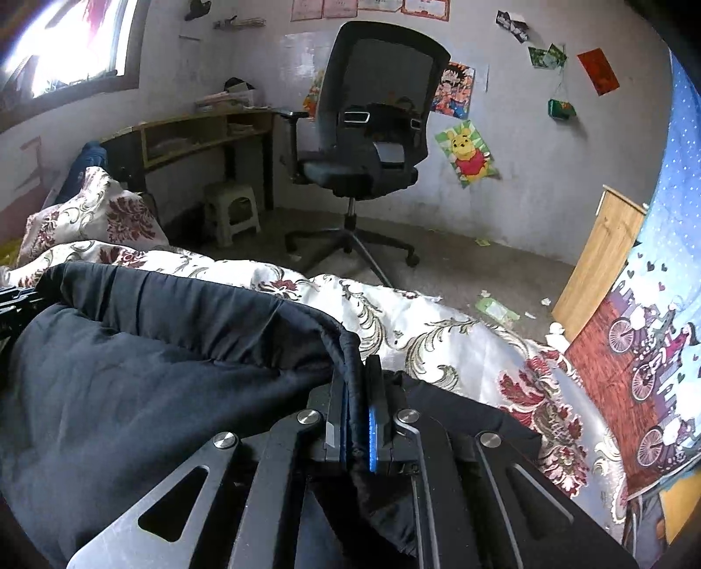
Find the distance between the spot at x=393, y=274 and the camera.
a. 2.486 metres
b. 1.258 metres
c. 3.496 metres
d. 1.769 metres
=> b
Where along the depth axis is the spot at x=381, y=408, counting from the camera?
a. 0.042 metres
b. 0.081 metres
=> b
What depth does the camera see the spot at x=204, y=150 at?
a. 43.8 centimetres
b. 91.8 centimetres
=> b
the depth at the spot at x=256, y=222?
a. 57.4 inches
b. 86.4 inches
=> a
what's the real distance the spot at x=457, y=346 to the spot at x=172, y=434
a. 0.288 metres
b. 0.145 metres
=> a
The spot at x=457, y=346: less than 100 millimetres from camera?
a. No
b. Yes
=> a
